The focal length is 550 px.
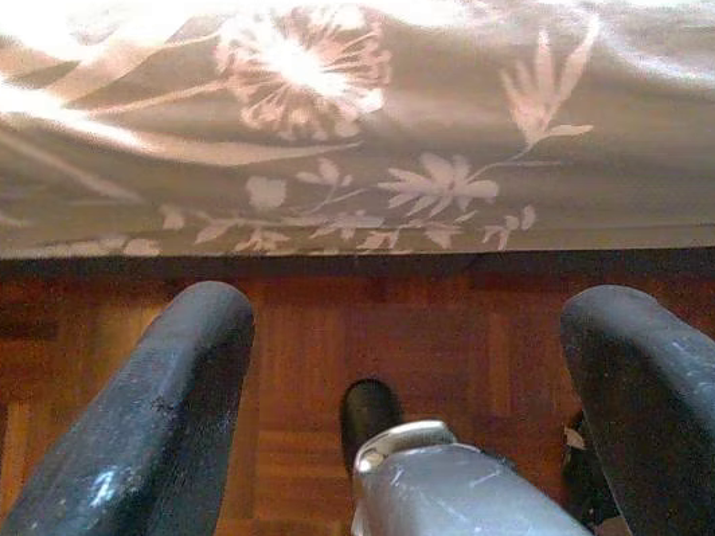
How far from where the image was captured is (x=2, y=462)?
647 millimetres

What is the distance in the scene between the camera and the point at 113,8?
0.279 meters

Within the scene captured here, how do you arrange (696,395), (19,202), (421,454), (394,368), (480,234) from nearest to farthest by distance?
(696,395), (421,454), (19,202), (480,234), (394,368)

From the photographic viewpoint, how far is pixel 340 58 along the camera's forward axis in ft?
0.926

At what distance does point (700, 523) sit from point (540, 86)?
262 millimetres

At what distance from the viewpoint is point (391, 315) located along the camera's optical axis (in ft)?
2.217

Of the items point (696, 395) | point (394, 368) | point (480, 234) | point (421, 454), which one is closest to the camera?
point (696, 395)

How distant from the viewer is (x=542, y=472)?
636mm

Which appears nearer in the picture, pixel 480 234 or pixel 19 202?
pixel 19 202

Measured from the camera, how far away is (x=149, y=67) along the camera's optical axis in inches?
11.14

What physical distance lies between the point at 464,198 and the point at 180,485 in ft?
1.040

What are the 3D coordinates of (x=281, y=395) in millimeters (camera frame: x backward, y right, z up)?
(-661, -95, -158)

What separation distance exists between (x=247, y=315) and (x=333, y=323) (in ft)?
1.887

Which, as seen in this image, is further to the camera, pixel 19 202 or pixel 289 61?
pixel 19 202

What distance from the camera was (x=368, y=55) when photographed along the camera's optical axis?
28.2 cm

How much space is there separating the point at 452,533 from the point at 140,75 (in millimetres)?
261

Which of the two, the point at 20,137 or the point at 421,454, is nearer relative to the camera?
the point at 421,454

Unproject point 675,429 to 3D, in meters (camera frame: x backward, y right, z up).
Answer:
(-0.067, 0.040, -0.021)

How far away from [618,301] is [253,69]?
9.61 inches

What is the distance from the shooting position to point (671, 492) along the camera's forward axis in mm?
68

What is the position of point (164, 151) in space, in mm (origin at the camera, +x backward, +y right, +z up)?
(-306, -109, 66)

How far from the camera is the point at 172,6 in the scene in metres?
0.277

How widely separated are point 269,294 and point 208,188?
34.8 centimetres
